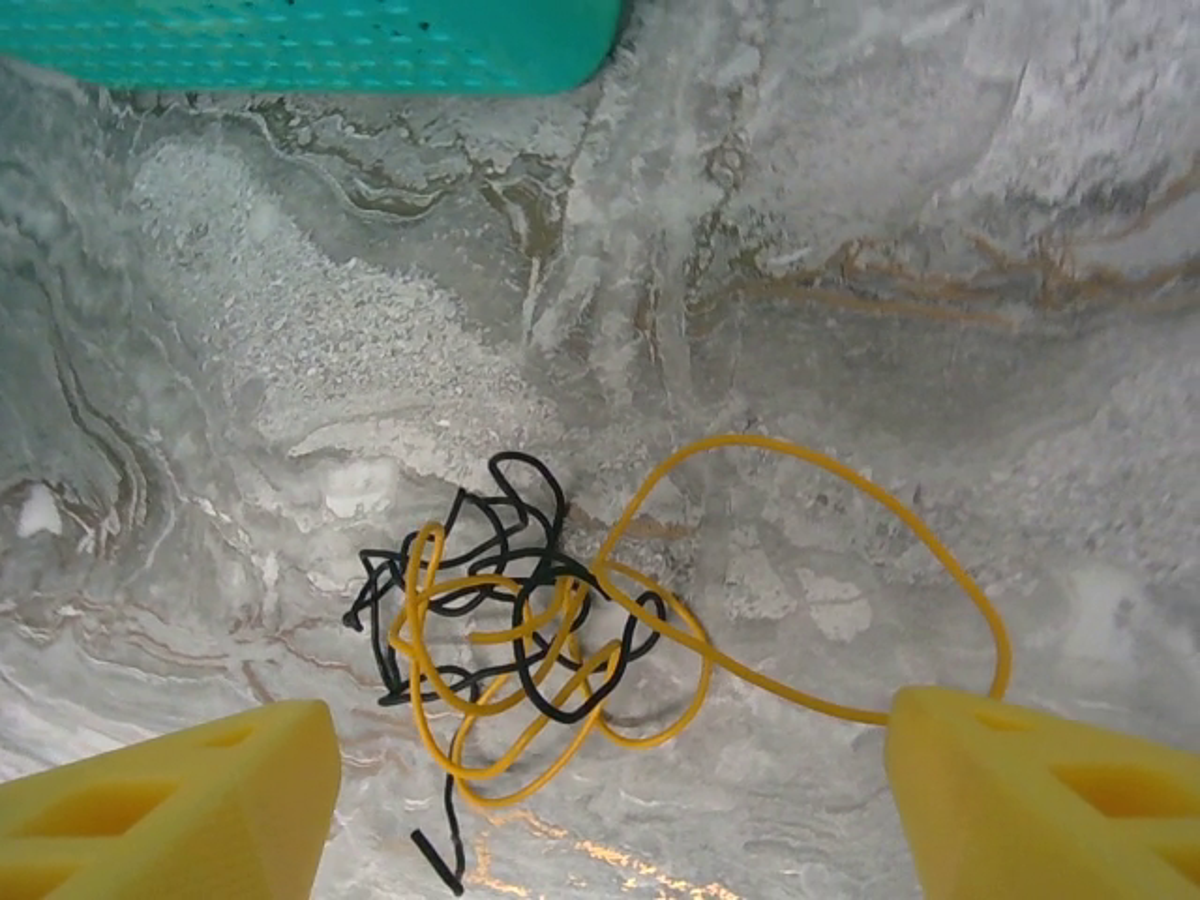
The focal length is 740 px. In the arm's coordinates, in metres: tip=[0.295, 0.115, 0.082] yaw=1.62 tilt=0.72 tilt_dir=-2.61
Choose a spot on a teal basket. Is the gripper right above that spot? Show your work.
Teal basket: at (164, 45)
Where the gripper would land: (729, 670)
Gap right in the picture ≈ -0.125 m
Gap up in the picture ≈ 0.153 m
Picture right, in the arm's axes = (cos(yaw), sin(yaw)) = (cos(1.62), sin(1.62)) = (-0.049, 0.999)
Picture up, in the arm's axes = (-sin(yaw), cos(yaw)) = (-0.999, -0.049)
Move = gap right × picture right + gap up × picture up = -0.125 × (-0.049, 0.999) + 0.153 × (-0.999, -0.049) = (-0.147, -0.132) m
Goal = tip + move = (0.295, 0.115) + (-0.147, -0.132) = (0.148, -0.017) m
Distance to move = √((-0.147)² + (-0.132)²) = 0.198 m
Lined up (within 0.02 m)? 0.198 ≥ 0.02, so no
